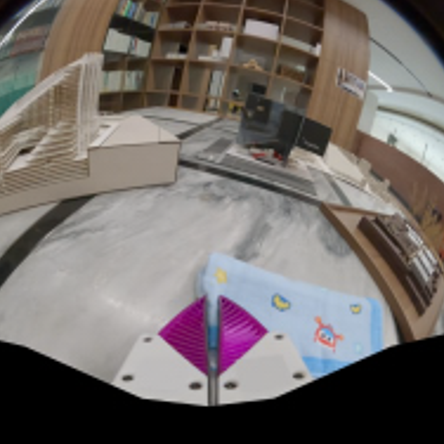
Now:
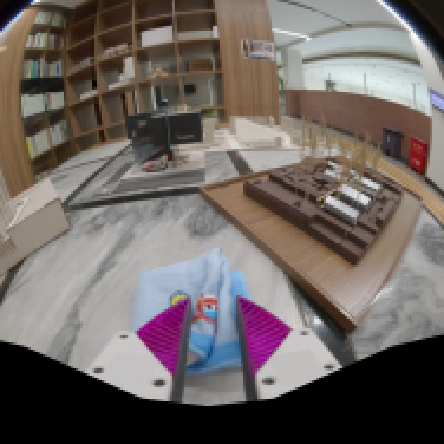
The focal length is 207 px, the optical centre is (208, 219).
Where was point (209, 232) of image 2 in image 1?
[340, 253]
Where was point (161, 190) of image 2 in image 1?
[279, 186]
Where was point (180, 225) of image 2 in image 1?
[313, 234]
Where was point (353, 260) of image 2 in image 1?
[420, 312]
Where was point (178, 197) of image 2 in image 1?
[299, 201]
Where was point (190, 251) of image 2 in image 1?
[331, 267]
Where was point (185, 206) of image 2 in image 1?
[310, 215]
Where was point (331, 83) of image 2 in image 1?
[394, 139]
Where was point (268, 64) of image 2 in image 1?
[355, 101]
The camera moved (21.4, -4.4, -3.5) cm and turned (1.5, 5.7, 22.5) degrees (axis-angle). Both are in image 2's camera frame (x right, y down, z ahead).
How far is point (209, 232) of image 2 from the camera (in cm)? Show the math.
In image 1: (340, 253)
Lens distortion: too large to triangulate
Depth by eye ≈ 37.2 cm
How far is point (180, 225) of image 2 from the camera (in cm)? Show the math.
In image 1: (313, 234)
Lens distortion: too large to triangulate
Depth by eye ≈ 40.0 cm
